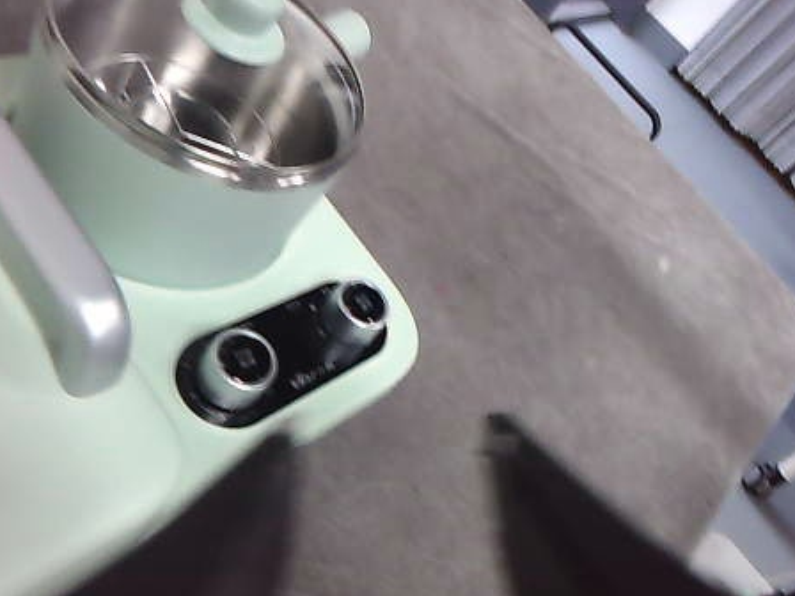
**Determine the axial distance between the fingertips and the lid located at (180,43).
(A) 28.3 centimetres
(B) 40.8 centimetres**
(A)

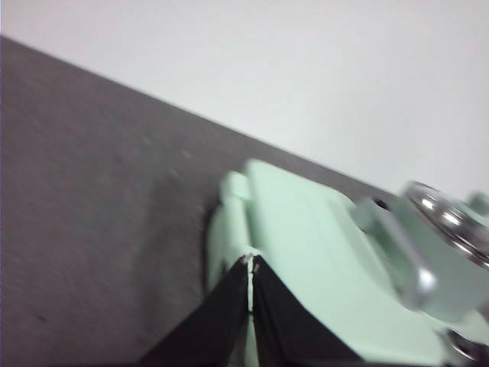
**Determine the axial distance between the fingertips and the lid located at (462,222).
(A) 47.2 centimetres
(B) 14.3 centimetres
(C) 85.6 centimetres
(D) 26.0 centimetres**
(D)

